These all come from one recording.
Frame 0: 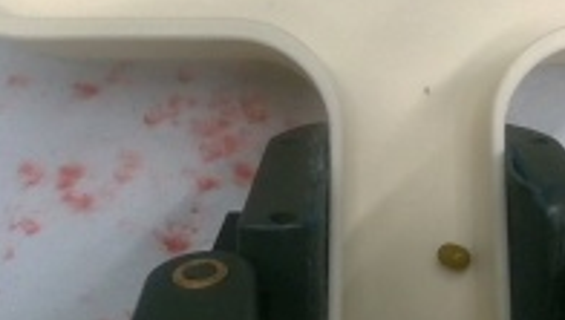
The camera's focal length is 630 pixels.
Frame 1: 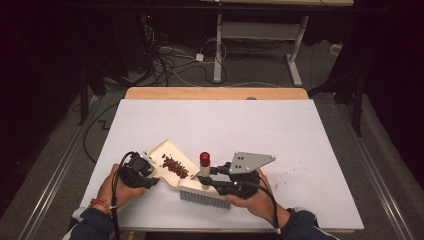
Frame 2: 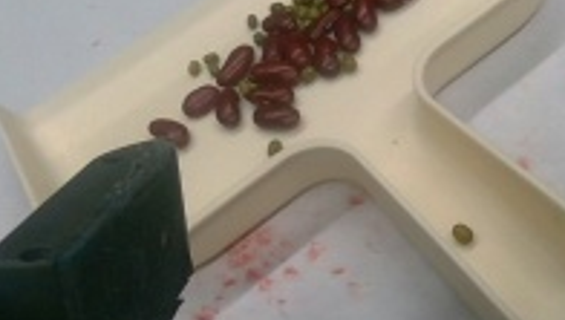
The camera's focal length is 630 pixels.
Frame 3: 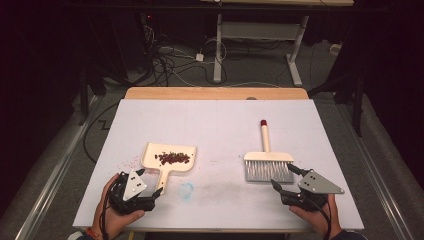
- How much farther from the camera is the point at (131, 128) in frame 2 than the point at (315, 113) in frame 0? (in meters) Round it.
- 0.12 metres
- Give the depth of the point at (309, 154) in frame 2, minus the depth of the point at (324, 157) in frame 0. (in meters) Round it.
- 0.09 metres
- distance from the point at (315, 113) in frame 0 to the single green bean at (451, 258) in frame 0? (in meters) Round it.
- Approx. 0.03 metres
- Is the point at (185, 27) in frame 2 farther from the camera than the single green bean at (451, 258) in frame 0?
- Yes
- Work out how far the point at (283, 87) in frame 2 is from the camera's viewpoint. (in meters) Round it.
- Approx. 0.20 metres
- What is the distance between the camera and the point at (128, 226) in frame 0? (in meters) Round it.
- Approx. 0.11 metres
